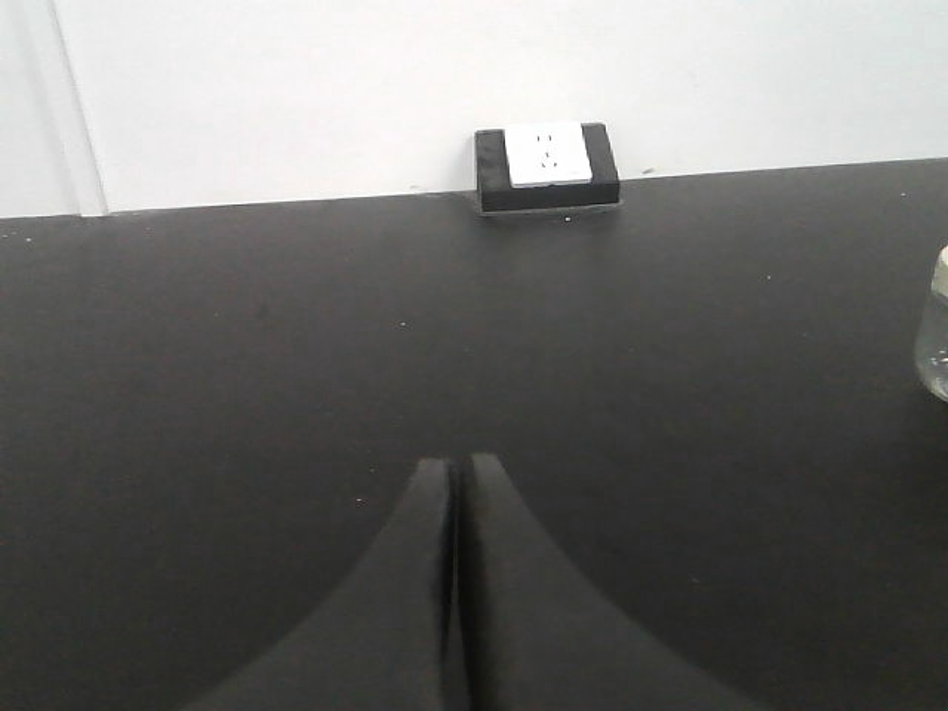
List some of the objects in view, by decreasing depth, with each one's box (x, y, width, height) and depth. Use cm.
black white power outlet: [475, 123, 144, 90]; 78.8 cm
clear glass bottle: [915, 247, 33, 154]; 43.5 cm

